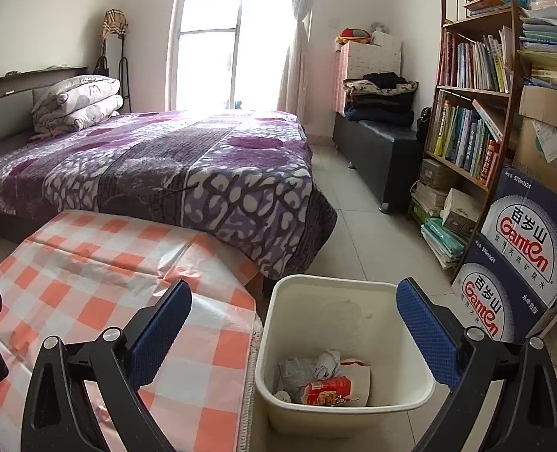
At what distance from the camera does the crumpled paper wad seen at x=327, y=362 appear? Use meters. Round it. Just the number.
=> 0.41
Work out how far the cream waste bin seen at x=389, y=292 is from the camera's viewpoint. Use meters. Round it. Just the number.
=> 0.39
Looking at this photo, what's the depth of the red-printed snack packet seen at x=331, y=389? Use meters. Round it. Just the number.
=> 0.36
Give me the direct distance from the red-printed snack packet seen at x=331, y=389 to the cream waste bin seen at x=389, y=292. Use meters. Round it. Just the number.
=> 0.20
Pick the farther one: the spot at pixel x=272, y=116 or the spot at pixel x=190, y=91.
=> spot at pixel x=190, y=91
Next, the distance between the crumpled paper wad seen at x=327, y=362 and the spot at pixel x=296, y=81. Use meters. Round it. Just the number.
=> 2.31
